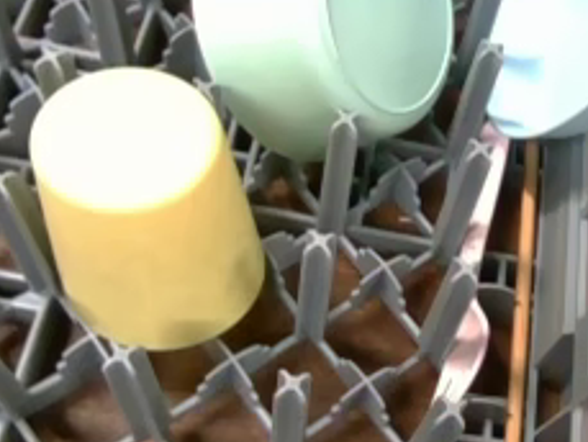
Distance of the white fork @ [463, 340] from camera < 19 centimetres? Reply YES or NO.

NO

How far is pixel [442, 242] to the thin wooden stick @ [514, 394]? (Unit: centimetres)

roughly 7.5 centimetres

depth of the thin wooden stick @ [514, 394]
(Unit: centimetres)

Depth: 34.0 centimetres.

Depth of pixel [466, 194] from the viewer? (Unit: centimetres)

Looks like 33.1 centimetres.

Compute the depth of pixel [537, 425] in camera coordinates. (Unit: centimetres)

It's roughly 34.8 centimetres from the lens.

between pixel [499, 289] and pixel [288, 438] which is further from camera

Looks like pixel [499, 289].

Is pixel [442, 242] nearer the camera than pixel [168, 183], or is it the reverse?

Pixel [168, 183] is nearer the lens.

